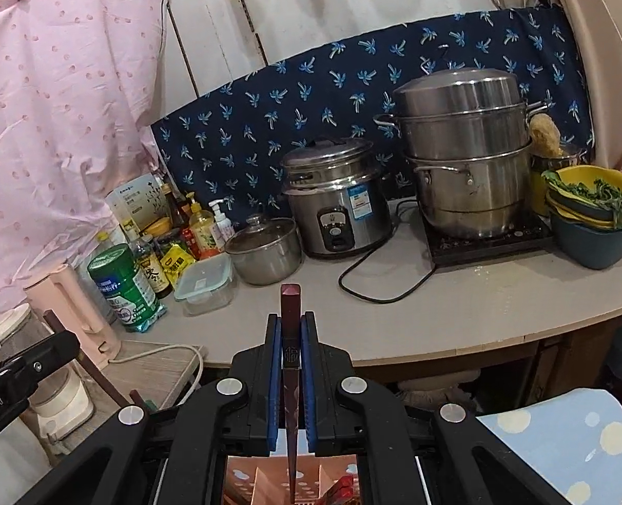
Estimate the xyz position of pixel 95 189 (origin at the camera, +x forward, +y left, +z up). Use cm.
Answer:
(80.6, 66.1, 19.2)

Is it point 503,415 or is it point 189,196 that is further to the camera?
point 189,196

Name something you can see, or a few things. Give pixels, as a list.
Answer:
- dark reddish chopstick [291, 306]

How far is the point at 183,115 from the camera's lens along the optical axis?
0.945 metres

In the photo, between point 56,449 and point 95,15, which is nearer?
point 56,449

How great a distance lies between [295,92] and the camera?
844 millimetres

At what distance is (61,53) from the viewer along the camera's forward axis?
0.576 metres

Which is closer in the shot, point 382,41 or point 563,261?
point 563,261

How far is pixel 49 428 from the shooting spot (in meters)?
0.353

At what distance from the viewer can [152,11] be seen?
0.789 meters

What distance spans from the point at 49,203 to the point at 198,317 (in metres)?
0.496

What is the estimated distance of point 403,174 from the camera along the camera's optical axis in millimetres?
926

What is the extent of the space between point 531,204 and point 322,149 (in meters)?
0.532

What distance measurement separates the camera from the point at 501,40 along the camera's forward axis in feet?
2.075

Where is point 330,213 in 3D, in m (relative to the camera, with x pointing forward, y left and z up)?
(0.700, -0.044, 0.087)

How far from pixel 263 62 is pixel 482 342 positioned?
3.286 feet

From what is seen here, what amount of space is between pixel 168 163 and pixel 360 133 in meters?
0.693

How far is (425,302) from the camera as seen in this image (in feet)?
1.785
